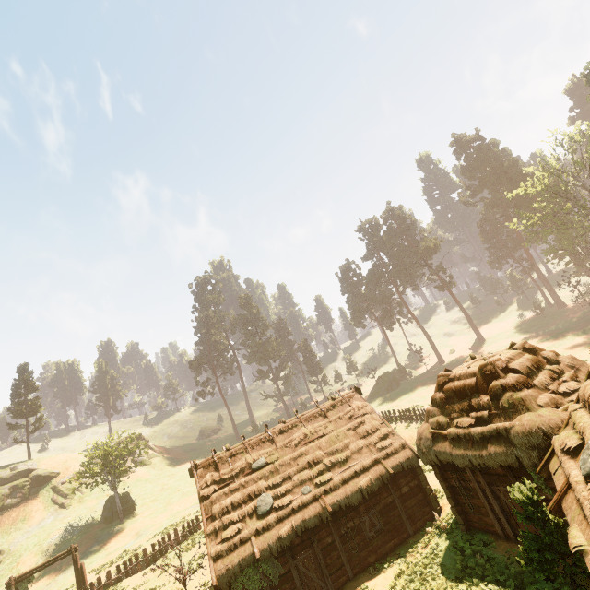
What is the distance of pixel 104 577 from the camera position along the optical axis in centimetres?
2394

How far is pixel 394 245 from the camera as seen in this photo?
64.4m

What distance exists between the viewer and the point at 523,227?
47.4 m

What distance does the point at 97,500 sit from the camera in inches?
1709

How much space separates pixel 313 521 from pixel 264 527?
2.58 metres

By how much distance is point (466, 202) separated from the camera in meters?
65.5

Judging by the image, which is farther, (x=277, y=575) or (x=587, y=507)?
(x=277, y=575)

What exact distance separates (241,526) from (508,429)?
13368 millimetres

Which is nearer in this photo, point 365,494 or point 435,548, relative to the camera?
point 435,548

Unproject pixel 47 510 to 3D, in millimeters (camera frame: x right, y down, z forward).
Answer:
(-34297, 29826, 40875)

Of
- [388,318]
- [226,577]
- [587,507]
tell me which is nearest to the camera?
[587,507]

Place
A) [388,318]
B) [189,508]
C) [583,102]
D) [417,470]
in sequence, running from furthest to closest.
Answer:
[583,102]
[388,318]
[189,508]
[417,470]

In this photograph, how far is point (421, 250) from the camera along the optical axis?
61000mm

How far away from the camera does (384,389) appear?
56156 mm

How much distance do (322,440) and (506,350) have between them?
465 inches

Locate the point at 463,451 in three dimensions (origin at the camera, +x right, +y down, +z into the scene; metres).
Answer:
(6.98, 6.48, 12.24)

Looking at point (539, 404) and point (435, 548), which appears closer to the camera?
point (539, 404)

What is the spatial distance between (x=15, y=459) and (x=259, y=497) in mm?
98874

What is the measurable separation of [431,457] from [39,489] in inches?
2206

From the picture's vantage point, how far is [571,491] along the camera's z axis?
737cm

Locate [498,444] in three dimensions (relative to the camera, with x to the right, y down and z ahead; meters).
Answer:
(7.59, 5.59, 11.02)

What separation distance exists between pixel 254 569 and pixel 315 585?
10.6 feet

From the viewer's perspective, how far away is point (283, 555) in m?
14.8
